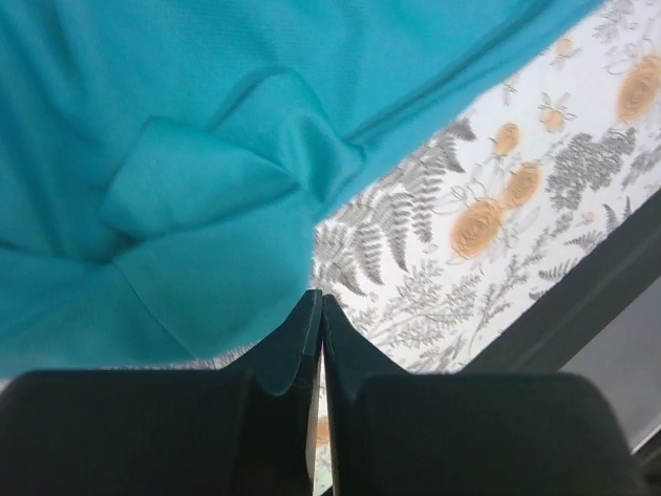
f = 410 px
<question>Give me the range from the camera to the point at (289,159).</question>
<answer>16.6 cm, roughly.</answer>
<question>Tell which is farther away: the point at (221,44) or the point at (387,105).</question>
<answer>The point at (387,105) is further away.</answer>
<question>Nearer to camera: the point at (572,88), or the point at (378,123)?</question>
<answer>The nearer one is the point at (378,123).</answer>
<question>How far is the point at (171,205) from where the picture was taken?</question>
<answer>The camera is 15.1 cm from the point at (171,205).</answer>
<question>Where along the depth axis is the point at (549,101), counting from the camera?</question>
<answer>Around 24.5 cm.</answer>
